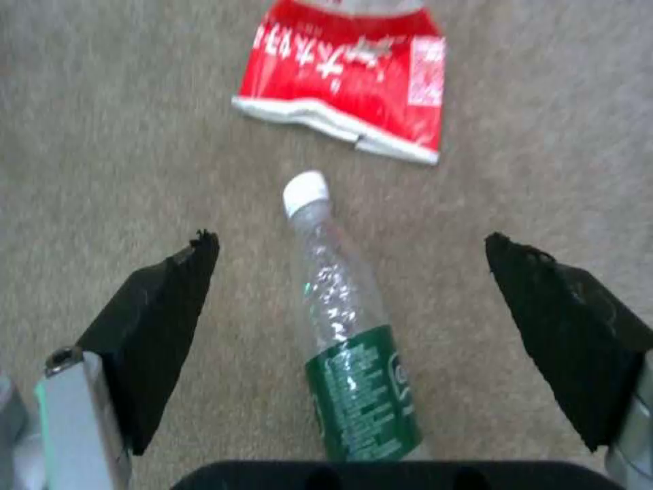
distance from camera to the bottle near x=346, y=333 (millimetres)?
208 millimetres
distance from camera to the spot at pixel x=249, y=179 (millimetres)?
284 millimetres
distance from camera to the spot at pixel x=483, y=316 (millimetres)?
255 millimetres
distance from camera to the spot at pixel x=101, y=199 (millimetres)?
288 millimetres
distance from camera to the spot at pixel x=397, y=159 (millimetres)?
280 millimetres
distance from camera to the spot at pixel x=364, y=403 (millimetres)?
193 millimetres
